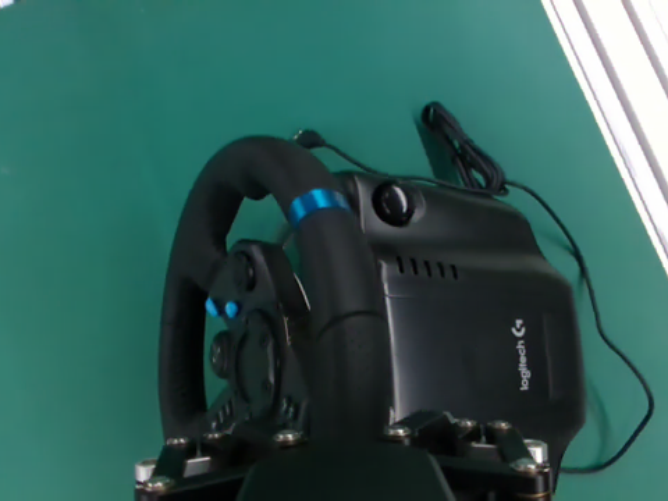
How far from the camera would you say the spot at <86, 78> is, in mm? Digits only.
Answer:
576
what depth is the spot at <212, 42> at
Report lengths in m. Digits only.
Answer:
0.575
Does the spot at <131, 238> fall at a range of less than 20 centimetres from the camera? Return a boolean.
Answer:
False
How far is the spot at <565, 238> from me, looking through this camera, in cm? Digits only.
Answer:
53.7
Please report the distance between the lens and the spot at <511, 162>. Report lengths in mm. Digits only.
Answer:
548
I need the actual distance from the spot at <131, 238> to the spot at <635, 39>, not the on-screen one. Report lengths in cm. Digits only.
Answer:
48.1
